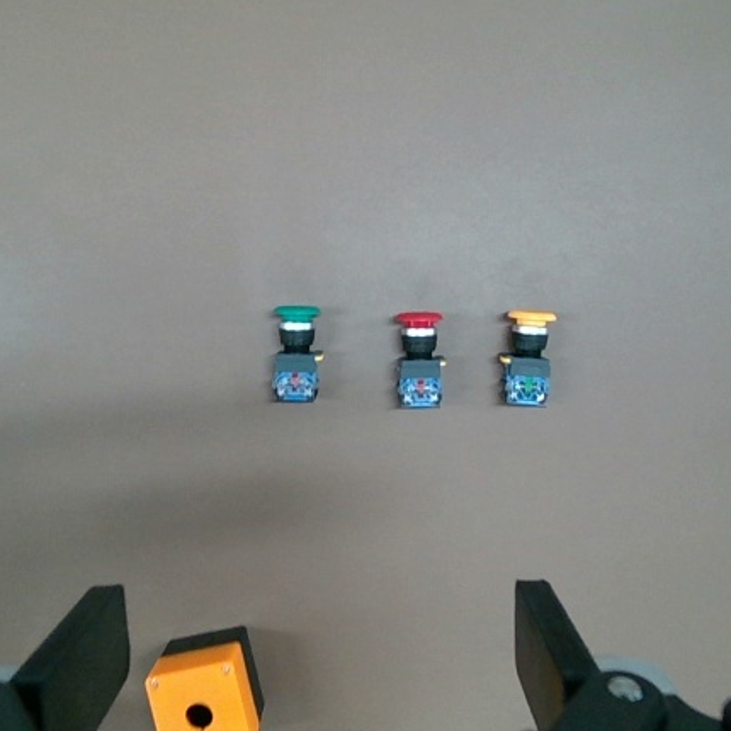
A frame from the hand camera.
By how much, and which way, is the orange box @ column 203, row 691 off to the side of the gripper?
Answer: 11 cm left
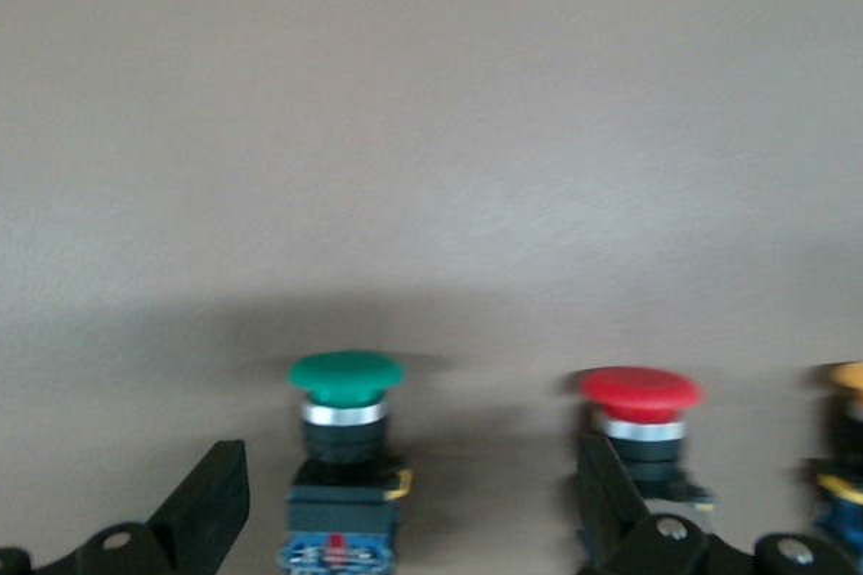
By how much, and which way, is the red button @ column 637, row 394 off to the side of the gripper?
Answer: 7 cm right
